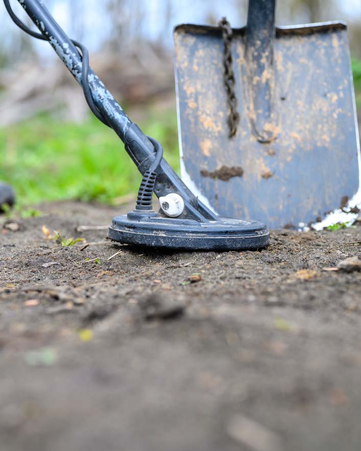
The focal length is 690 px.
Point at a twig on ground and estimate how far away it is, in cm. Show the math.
Location: (91, 228)
Endpoints: (75, 229), (109, 227)
Span in the image = sqrt((109 - 75)**2 + (229 - 227)**2) = 34 px
Physical span ~ 4.6 cm
Depth = focal length * physical span / span in the image = 690 * 4.6 / 34 = 93.4 cm
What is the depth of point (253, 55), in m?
0.90
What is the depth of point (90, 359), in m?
0.52
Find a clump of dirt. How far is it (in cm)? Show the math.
Location: (223, 173)
Endpoints: (200, 174), (243, 171)
Span in the image = sqrt((243 - 200)**2 + (174 - 171)**2) = 43 px
Physical span ~ 5.4 cm
Depth = focal length * physical span / span in the image = 690 * 5.4 / 43 = 86.7 cm
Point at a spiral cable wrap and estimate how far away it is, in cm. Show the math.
Location: (146, 191)
Endpoints: (142, 209), (150, 172)
Span in the image = sqrt((150 - 142)**2 + (209 - 172)**2) = 38 px
Physical span ~ 4.1 cm
Depth = focal length * physical span / span in the image = 690 * 4.1 / 38 = 74.4 cm
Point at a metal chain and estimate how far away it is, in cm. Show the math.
Location: (229, 75)
Endpoints: (224, 17), (233, 135)
Span in the image = sqrt((233 - 224)**2 + (135 - 17)**2) = 118 px
Physical span ~ 15.4 cm
Depth = focal length * physical span / span in the image = 690 * 15.4 / 118 = 90.1 cm
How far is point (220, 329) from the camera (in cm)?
54.3
